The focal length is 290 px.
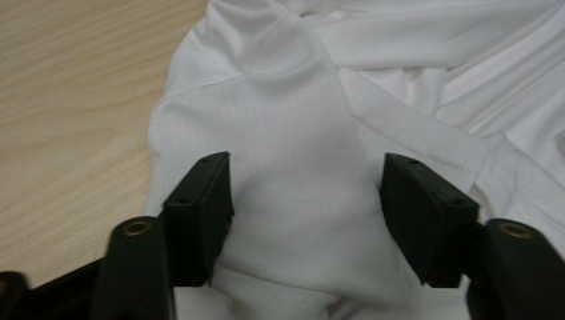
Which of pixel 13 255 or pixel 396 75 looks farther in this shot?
pixel 396 75

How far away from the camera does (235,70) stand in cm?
14.0

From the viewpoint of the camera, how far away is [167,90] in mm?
135

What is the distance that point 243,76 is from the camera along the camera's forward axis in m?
0.13

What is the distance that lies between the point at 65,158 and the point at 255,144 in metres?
0.09

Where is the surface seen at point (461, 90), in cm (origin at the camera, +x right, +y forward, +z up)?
(8.5, 13.6, 3.3)

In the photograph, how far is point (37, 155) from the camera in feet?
0.42

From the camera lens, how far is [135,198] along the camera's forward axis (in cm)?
12.0

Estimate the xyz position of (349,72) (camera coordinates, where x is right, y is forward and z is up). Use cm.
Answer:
(3.3, 14.0, 4.2)

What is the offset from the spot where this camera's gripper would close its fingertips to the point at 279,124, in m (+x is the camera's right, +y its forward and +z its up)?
(-0.011, 0.007, 0.022)

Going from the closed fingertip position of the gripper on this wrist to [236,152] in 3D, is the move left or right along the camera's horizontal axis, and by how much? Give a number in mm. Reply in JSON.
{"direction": "left", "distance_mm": 28}

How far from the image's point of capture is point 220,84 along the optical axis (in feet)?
0.43

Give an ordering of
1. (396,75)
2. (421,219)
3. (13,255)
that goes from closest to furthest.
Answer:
(421,219)
(13,255)
(396,75)

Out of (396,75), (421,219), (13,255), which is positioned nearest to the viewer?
(421,219)

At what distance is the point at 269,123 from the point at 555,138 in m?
0.12

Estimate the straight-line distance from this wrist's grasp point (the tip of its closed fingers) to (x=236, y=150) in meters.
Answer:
0.03

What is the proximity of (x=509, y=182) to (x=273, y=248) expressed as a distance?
0.09 metres

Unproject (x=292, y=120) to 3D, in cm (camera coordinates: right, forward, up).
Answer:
(0.4, 12.1, 1.7)

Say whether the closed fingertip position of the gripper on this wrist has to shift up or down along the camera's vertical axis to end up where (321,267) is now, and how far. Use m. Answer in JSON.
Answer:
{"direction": "down", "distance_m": 0.027}

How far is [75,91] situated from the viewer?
0.14 m

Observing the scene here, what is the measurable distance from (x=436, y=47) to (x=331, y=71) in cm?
6.2

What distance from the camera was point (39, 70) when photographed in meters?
0.15

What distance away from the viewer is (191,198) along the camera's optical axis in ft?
0.23

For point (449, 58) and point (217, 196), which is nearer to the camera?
point (217, 196)

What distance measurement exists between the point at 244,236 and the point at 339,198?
0.116ft

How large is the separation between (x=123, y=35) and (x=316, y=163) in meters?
0.13

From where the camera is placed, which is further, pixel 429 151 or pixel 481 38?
pixel 481 38
